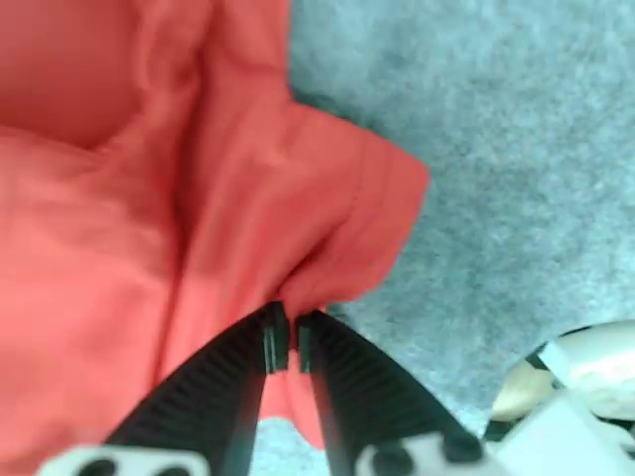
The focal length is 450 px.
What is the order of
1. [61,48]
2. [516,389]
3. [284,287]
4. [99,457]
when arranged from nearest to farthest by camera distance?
[99,457]
[61,48]
[284,287]
[516,389]

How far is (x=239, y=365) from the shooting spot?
105 mm

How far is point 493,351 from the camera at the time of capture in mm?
154

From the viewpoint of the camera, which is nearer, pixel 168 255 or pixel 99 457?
pixel 99 457

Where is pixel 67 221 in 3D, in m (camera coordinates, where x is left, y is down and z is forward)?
(0.065, -0.004, 0.118)

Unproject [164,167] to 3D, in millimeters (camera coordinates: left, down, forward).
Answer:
(39, -18, 116)

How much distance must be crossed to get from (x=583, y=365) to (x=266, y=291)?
0.111 metres

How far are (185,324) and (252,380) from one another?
0.039 meters

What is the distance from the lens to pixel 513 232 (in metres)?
0.135

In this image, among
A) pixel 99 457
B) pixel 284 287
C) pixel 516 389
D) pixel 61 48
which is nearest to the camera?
pixel 99 457

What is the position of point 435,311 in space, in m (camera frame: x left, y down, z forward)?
(-0.040, 0.024, 0.149)

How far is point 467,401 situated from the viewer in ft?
0.552

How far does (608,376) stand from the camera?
0.154 meters

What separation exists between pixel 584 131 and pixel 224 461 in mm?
122

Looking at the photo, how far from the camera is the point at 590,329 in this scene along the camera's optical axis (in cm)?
15.9

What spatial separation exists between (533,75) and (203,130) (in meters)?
0.087

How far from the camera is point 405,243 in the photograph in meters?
0.139

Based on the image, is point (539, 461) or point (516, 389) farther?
point (516, 389)

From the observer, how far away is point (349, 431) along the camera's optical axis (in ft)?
0.276

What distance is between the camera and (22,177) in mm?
113

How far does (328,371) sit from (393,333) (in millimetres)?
56

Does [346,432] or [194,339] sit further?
[194,339]

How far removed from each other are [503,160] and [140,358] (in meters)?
0.123
